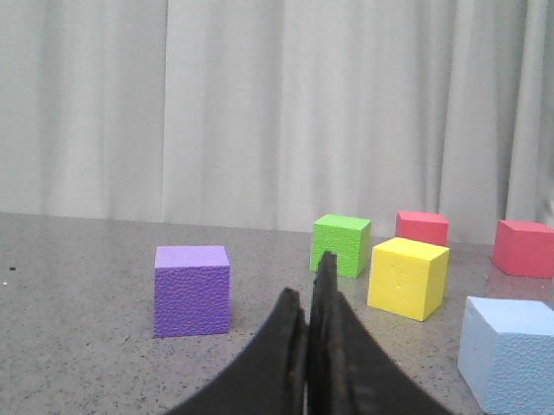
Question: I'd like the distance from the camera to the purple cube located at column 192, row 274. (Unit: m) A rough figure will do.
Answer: 0.40 metres

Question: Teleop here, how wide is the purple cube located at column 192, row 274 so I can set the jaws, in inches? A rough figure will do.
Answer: 2 inches

